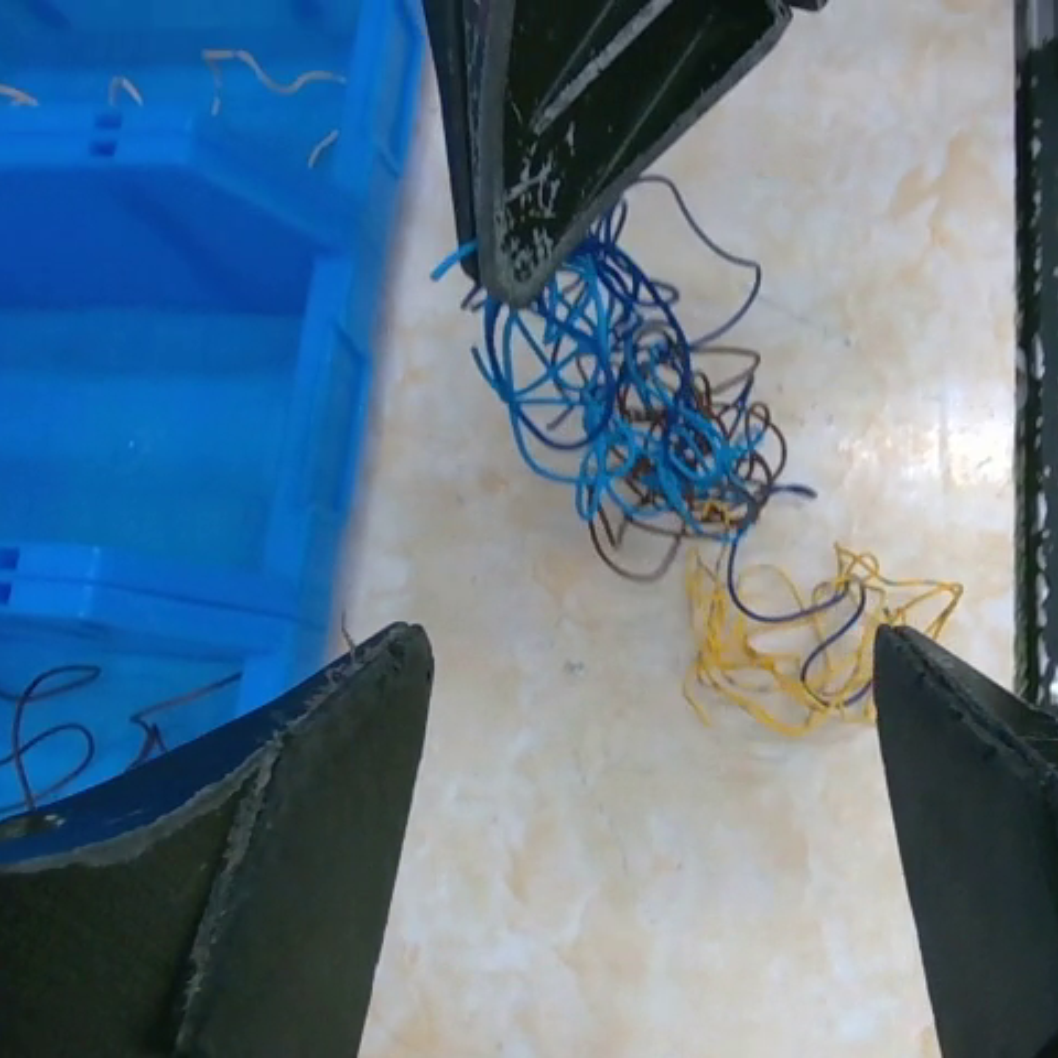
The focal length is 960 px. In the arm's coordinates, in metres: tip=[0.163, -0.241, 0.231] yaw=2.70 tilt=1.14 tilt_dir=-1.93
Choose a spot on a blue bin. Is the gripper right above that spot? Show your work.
Blue bin: pixel (38, 298)
Spot straight below the gripper: (747, 732)
Gap right in the picture: about -0.311 m
Gap up in the picture: about 0.189 m
Picture right, in the arm's axes = (cos(yaw), sin(yaw)) = (cos(2.70), sin(2.70)) = (-0.904, 0.427)
Picture up, in the arm's axes = (-sin(yaw), cos(yaw)) = (-0.427, -0.904)
Move = gap right * picture right + gap up * picture up = -0.311 * (-0.904, 0.427) + 0.189 * (-0.427, -0.904) = (0.200, -0.304) m
Goal = tip + move = (0.163, -0.241) + (0.200, -0.304) = (0.363, -0.545) m
Length of the move = sqrt(0.200^2 + (-0.304)^2) = 0.364 m
Lined up (within 0.02 m)? 0.364 >= 0.02, so no
